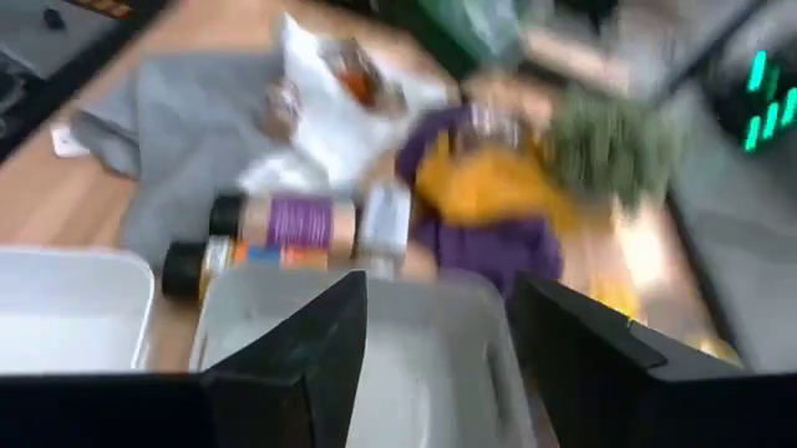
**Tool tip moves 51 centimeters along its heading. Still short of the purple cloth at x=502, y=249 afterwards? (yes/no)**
No

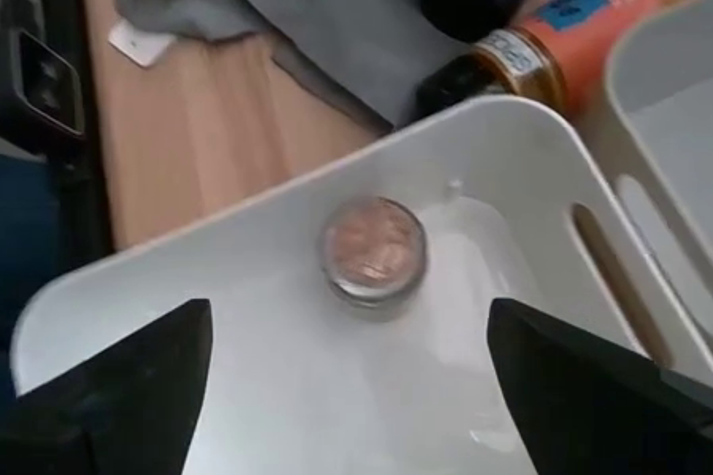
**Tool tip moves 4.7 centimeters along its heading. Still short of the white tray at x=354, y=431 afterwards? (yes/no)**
Yes

